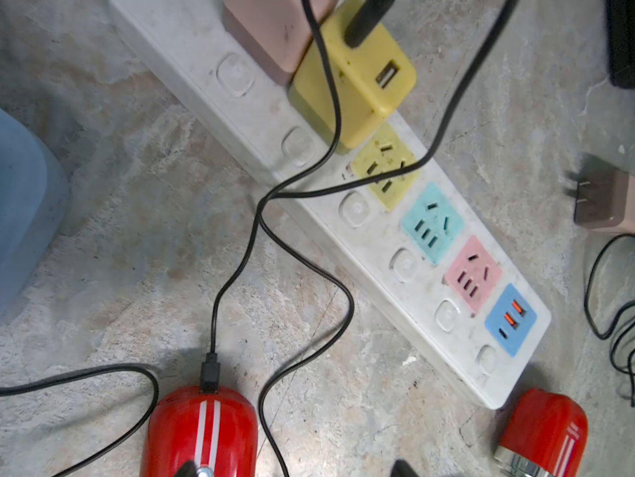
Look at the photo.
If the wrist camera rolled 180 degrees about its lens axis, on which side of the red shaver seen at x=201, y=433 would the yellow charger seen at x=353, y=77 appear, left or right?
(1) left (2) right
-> 1
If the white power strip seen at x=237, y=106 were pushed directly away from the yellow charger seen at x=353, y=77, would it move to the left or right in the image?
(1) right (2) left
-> 2
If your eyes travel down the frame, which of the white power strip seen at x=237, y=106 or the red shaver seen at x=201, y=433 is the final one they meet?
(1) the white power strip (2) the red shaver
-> 2
